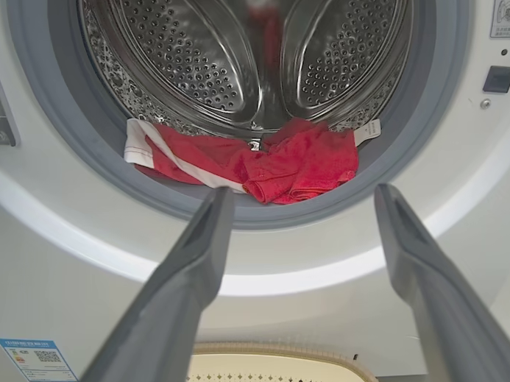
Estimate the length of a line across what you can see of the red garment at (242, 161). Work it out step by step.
Physical span ~ 20.2 cm
Endpoints: (133, 162), (358, 160)
Span in pixels = sqrt((358 - 133)**2 + (162 - 160)**2) = 225 px
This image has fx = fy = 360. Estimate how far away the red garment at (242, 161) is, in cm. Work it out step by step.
Distance = focal length * physical span / span in pixels = 360 * 20.2 / 225 = 32.3 cm
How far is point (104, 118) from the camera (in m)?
0.306
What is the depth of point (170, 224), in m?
0.350
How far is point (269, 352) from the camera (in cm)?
41.6
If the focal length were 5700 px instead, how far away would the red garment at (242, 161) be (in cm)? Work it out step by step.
Distance = focal length * physical span / span in pixels = 5700 * 20.2 / 225 = 511.7 cm
